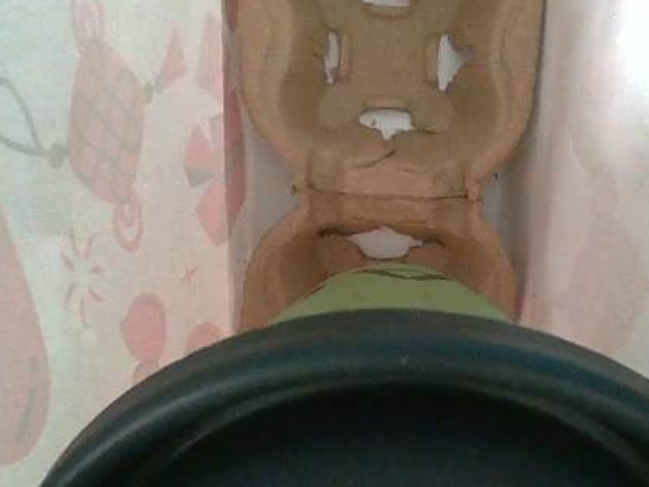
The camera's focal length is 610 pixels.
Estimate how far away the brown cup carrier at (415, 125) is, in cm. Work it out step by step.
Actual size: about 9.8 cm
Edge pixels: (256, 125), (524, 125)
Size in the image = 524 - 256 = 268 px
Distance = focal length * actual size / size in the image = 610 * 9.8 / 268 = 22.3 cm
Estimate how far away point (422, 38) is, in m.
0.23
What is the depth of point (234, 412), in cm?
5.8
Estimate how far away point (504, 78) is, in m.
0.22
